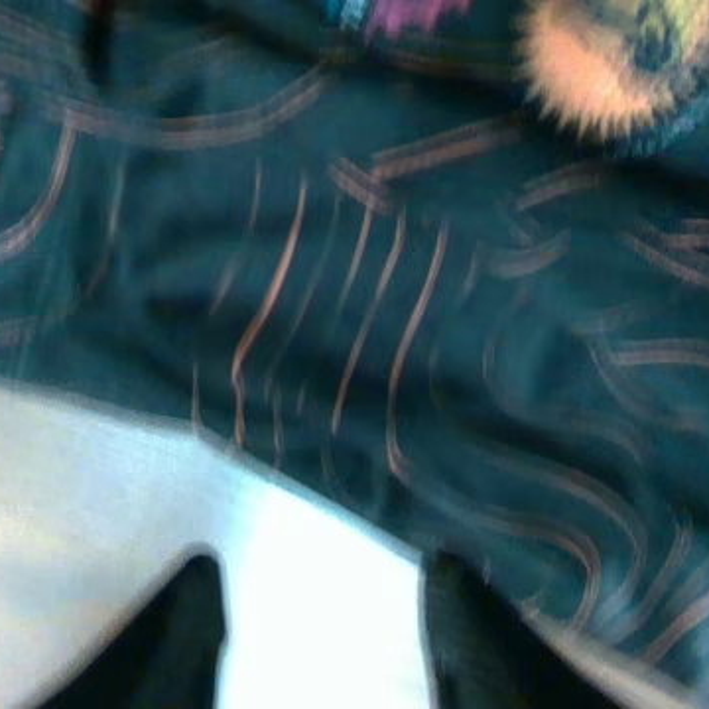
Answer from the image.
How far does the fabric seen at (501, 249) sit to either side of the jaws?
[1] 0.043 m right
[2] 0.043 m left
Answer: 1
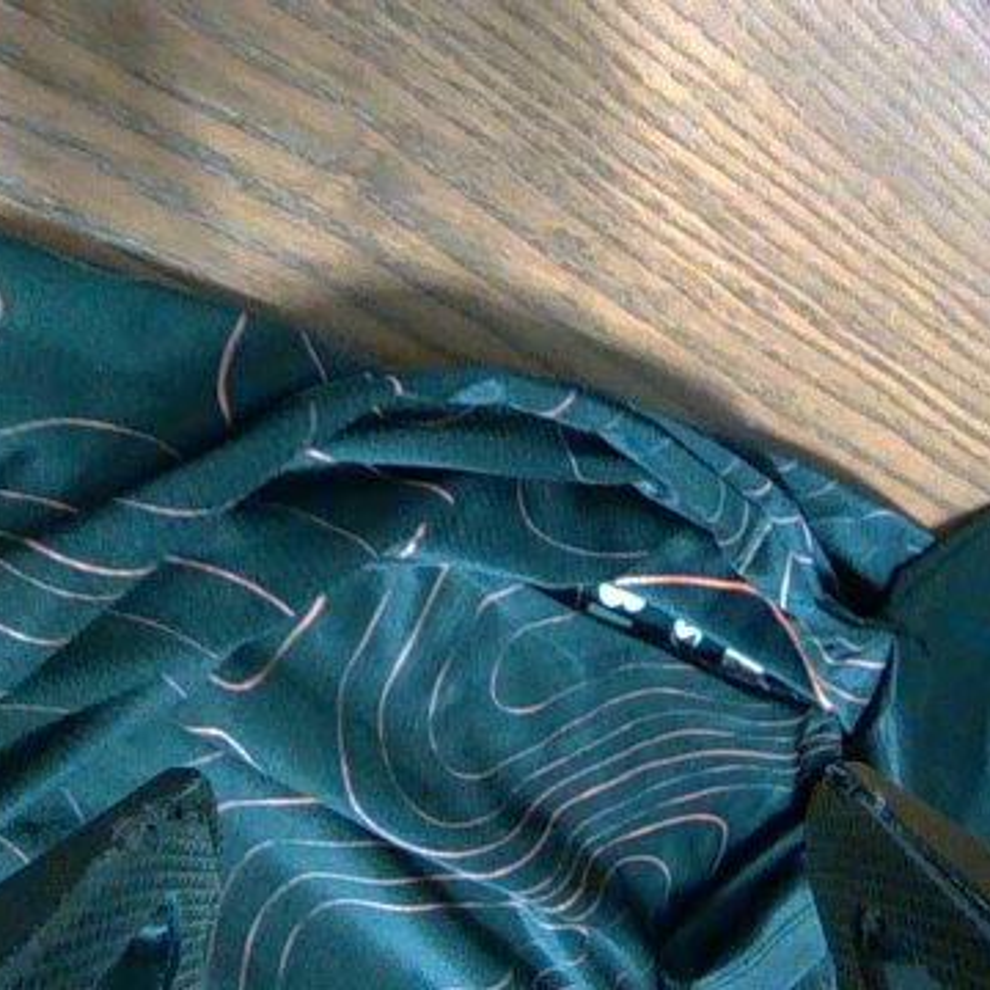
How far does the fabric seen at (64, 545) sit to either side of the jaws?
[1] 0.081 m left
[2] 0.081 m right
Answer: 1
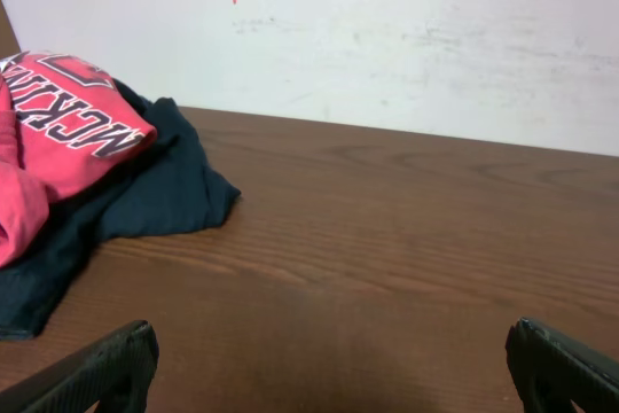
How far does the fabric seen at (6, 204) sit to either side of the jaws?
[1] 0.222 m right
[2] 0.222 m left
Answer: 2
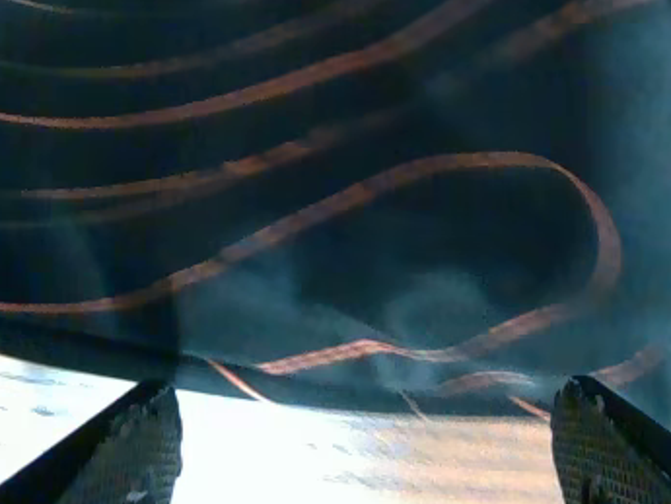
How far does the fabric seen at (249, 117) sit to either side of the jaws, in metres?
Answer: 0.018 m left
